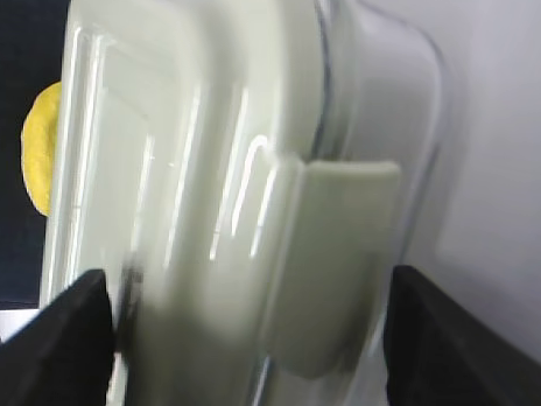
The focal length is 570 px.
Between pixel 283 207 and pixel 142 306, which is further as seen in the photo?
pixel 142 306

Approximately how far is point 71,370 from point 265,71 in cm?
5.8

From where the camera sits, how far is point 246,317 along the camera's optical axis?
0.085m

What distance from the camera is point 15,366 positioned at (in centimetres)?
8.2

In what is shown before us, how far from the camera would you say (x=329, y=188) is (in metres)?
0.080

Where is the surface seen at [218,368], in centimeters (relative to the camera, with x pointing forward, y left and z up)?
(9.0, 0.8, -2.6)

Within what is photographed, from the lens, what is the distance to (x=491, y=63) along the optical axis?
0.113 meters

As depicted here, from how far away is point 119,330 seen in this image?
0.118 m

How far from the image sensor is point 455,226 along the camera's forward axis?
122 millimetres

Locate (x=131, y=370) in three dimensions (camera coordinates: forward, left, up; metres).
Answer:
(0.111, 0.027, -0.032)

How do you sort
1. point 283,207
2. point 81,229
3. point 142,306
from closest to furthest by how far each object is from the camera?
point 283,207 → point 142,306 → point 81,229

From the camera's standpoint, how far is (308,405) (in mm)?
99

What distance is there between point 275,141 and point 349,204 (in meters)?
0.016

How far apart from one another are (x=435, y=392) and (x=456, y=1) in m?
0.077

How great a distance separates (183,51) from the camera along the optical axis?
0.088m

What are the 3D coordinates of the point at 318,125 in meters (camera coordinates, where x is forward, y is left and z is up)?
(0.078, -0.007, 0.011)

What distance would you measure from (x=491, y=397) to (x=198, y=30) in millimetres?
65

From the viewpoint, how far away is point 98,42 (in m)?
0.125

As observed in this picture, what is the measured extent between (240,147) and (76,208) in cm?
7.6

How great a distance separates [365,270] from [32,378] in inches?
2.05

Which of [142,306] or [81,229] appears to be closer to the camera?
[142,306]

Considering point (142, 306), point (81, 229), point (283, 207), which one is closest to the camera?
point (283, 207)
